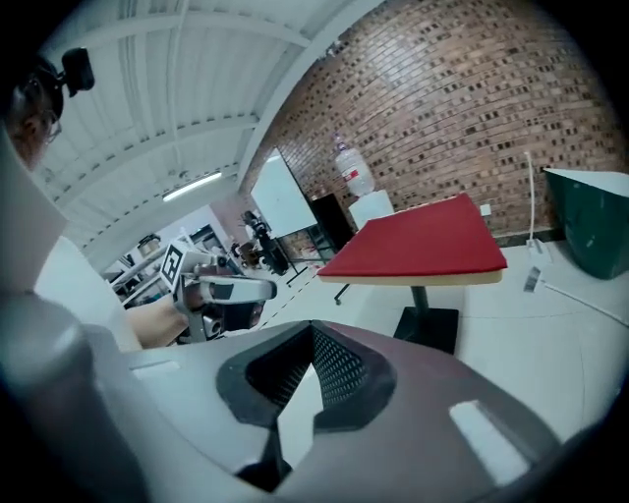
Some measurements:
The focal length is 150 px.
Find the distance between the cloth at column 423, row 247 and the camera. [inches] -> Maybe 16.0 in.
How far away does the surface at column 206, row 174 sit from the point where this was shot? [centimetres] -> Close to 283.2 cm.
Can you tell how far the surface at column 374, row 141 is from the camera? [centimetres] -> Looks like 119.5 cm.
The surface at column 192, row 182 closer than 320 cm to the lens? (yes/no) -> Yes.
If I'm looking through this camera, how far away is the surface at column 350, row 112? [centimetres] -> Roughly 115.3 cm from the viewpoint.
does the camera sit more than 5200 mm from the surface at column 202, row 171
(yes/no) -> No.
